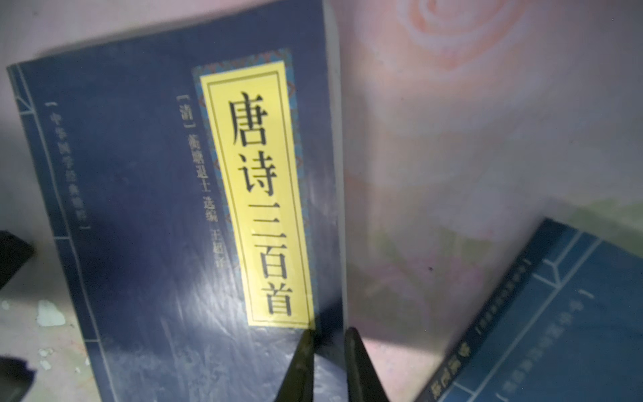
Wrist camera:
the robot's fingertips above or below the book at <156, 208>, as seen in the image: below
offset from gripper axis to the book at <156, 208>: left 2.7 in, up 1.8 in
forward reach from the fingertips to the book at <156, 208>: 0.6 in
